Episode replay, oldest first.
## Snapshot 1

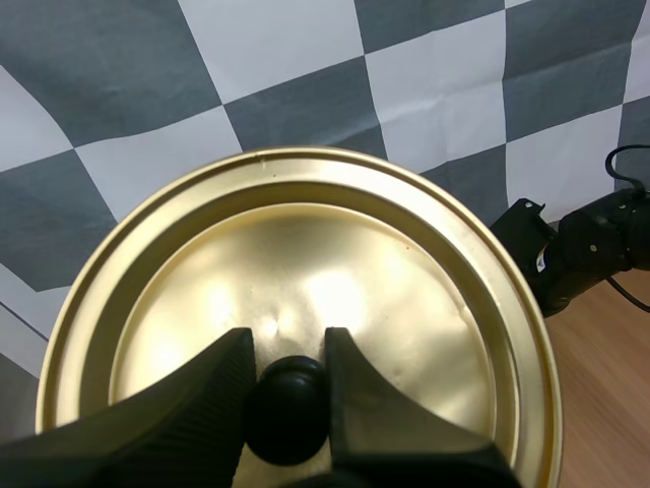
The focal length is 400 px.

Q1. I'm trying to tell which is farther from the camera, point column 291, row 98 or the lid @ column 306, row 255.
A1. point column 291, row 98

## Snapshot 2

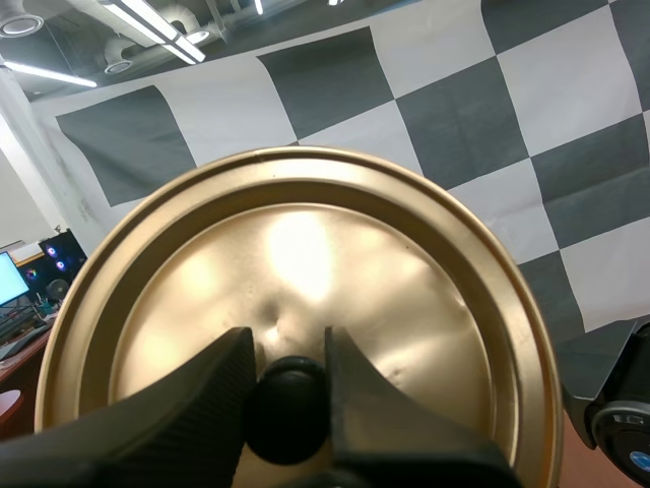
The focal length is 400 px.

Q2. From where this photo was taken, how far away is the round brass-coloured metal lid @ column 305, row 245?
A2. 15.5 cm

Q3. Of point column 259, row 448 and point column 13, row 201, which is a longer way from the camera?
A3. point column 13, row 201

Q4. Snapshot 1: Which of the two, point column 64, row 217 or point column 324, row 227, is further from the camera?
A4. point column 64, row 217

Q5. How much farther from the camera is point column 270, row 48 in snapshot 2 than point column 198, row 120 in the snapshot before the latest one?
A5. 14.3 cm

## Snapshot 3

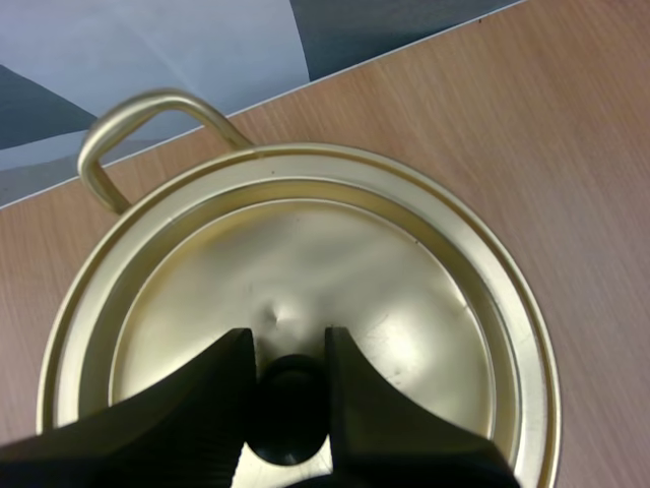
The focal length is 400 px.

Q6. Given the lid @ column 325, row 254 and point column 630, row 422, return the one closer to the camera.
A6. the lid @ column 325, row 254

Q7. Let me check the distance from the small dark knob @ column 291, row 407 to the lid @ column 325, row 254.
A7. 5.8 cm

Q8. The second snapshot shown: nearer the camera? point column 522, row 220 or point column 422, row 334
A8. point column 422, row 334

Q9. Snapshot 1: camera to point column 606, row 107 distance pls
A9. 50.9 cm

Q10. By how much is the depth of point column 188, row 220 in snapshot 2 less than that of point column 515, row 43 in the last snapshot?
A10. 6.4 cm

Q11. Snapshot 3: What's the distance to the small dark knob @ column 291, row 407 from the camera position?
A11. 11.4 cm

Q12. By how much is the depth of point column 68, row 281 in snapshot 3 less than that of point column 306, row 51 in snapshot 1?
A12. 18.7 cm

